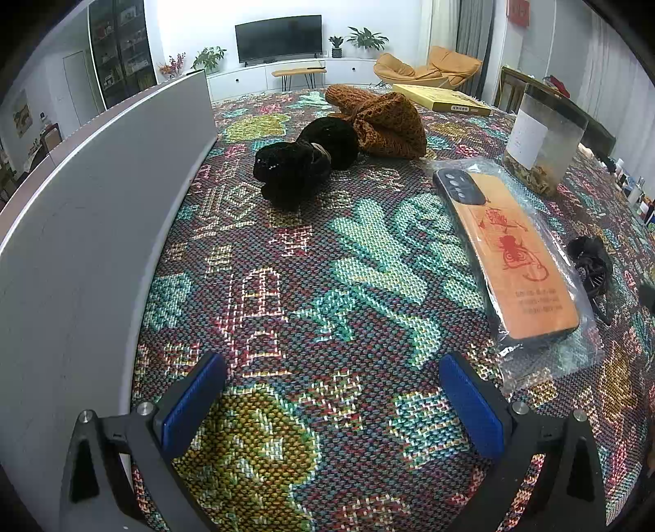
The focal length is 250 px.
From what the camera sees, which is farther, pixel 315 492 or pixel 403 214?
pixel 403 214

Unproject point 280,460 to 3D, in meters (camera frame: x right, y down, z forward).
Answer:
(-0.022, 0.079, 0.089)

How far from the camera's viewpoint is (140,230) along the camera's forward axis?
13.0cm

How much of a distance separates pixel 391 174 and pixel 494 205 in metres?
0.10

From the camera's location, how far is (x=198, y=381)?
3.21 inches

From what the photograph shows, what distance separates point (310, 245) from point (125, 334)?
5.08 inches

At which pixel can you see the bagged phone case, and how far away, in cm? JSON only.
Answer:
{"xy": [512, 254], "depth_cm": 14.1}

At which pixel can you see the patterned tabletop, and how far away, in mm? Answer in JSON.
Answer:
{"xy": [369, 287], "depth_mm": 141}

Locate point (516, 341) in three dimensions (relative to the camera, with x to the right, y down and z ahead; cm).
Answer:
(10.0, 3.2, 10.7)

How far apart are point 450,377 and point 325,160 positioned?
0.545 ft

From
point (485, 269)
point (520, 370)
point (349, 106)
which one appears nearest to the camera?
point (520, 370)

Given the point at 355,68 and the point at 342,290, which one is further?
the point at 355,68

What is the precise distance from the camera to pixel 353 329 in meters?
0.13

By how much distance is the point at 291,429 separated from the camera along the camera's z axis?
9.8 centimetres

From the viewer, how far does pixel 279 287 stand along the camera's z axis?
0.14 m

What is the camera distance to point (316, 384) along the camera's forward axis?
0.11m

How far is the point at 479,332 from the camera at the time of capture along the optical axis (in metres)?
0.12

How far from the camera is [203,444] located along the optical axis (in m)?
0.09

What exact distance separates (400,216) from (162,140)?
199 millimetres
